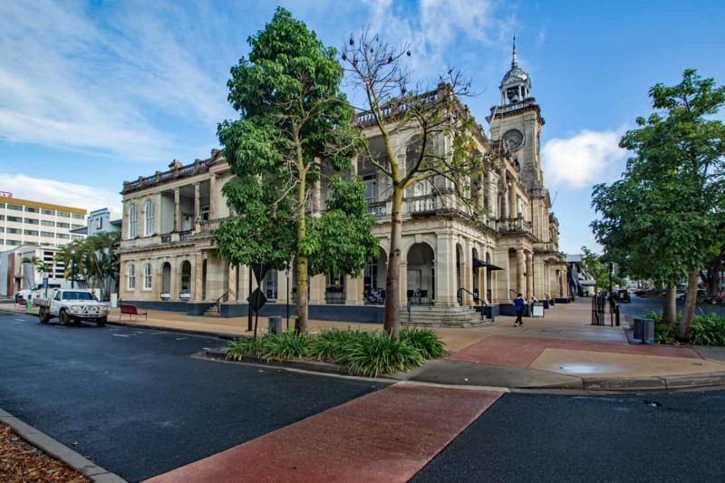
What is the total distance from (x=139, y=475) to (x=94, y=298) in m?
20.4

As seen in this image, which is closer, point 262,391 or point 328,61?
point 262,391

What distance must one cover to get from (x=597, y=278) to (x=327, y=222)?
75960 millimetres

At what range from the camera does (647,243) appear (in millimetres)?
11727

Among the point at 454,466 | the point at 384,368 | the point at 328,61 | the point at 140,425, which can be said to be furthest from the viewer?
the point at 328,61

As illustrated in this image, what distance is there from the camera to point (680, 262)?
11.3m

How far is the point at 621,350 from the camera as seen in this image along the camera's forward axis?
11.3 m

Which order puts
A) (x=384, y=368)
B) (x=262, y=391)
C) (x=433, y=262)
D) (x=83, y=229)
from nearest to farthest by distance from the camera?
(x=262, y=391), (x=384, y=368), (x=433, y=262), (x=83, y=229)

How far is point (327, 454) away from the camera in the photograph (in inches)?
183

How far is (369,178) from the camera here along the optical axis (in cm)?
2402

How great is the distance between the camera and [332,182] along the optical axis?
1248 cm

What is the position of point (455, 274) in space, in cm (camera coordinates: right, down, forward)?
(435, 153, 1936)

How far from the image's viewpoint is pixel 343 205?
12617mm

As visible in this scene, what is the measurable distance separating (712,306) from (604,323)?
80.7 feet

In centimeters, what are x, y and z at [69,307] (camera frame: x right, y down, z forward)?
(-1416, 320, 1995)

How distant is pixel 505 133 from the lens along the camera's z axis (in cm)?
4056

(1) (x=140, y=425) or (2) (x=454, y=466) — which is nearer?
(2) (x=454, y=466)

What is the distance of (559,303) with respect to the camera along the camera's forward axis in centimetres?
4416

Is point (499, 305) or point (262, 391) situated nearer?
point (262, 391)

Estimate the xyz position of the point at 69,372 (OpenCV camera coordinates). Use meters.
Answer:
(-6.50, 2.91, 9.16)

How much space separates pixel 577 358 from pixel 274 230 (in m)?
8.83

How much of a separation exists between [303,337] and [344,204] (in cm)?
412

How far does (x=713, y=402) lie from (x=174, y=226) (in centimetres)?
3328
